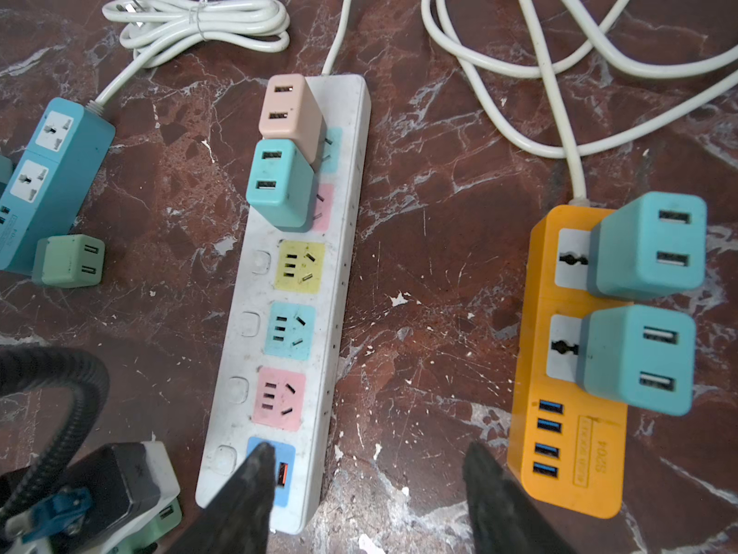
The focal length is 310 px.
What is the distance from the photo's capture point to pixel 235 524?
2.64 inches

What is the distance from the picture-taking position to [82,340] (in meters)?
0.281

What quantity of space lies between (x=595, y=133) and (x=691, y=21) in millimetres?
101

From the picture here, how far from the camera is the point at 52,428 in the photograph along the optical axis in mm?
271

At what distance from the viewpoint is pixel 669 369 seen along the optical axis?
13.1cm

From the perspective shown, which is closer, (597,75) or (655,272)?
(655,272)

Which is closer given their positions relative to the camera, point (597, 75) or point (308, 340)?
point (308, 340)

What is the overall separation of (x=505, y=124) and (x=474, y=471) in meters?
0.227

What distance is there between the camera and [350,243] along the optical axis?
23.6cm

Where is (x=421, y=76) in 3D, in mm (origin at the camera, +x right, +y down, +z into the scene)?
(43, -157, 264)

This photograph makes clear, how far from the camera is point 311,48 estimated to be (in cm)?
29.1

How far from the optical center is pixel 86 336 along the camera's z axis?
281mm

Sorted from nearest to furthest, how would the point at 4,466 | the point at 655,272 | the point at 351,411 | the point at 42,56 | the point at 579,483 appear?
the point at 655,272, the point at 579,483, the point at 351,411, the point at 4,466, the point at 42,56

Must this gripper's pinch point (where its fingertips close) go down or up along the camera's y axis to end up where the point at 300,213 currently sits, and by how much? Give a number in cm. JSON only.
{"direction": "up", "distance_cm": 8.9}

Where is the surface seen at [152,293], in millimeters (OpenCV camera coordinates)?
(-193, 14, 276)

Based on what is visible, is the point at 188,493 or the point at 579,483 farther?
the point at 188,493

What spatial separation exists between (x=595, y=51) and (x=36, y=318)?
533mm

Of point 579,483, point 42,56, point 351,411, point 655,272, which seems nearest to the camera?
point 655,272

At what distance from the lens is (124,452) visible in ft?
0.491

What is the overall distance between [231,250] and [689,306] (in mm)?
330

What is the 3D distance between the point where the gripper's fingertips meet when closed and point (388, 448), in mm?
138

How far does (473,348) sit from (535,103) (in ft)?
0.591

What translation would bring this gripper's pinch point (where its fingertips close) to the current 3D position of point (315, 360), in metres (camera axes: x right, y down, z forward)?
(-0.033, 0.001, 0.113)

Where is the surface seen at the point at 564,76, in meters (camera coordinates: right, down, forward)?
(0.148, -0.143, 0.240)

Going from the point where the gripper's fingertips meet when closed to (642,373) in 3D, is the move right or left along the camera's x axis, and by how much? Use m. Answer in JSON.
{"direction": "right", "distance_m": 0.118}

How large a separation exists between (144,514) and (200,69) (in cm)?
34.9

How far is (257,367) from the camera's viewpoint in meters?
0.214
